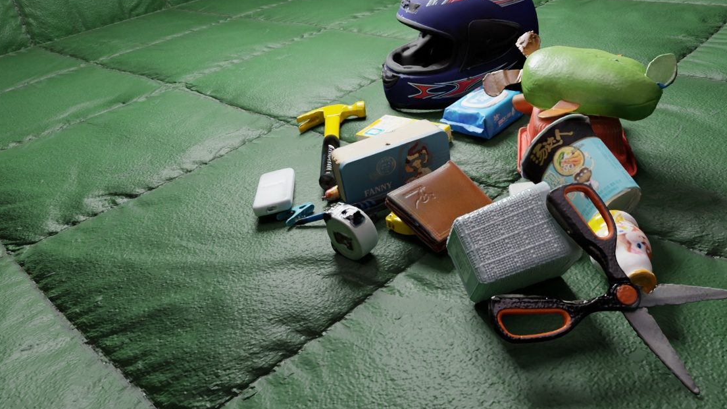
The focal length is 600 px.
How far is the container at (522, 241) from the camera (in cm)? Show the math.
Edge pixels: (468, 297), (581, 248)
Real size parallel to the image plane ≈ 13.1 cm
Apparent size = √((581 - 468)² + (297 - 248)²) = 123 px
Distance = focal length · real size / apparent size = 600 · 13.1 / 123 = 63.9 cm
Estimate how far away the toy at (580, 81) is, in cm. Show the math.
Edge pixels: (485, 75), (658, 102)
Real size parallel to the image plane ≈ 24.5 cm
Apparent size = √((658 - 485)² + (102 - 75)²) = 175 px
Distance = focal length · real size / apparent size = 600 · 24.5 / 175 = 84.0 cm
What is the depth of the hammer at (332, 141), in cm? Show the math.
Edge pixels: (324, 106), (324, 191)
Real size parallel to the image plane ≈ 14.8 cm
Apparent size = 191 - 106 = 85 px
Distance = focal length · real size / apparent size = 600 · 14.8 / 85 = 104.5 cm
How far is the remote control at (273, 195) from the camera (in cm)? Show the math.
Edge pixels: (274, 170), (273, 214)
Real size parallel to the image plane ≈ 6.6 cm
Apparent size = √((274 - 273)² + (214 - 170)²) = 44 px
Distance = focal length · real size / apparent size = 600 · 6.6 / 44 = 90.0 cm
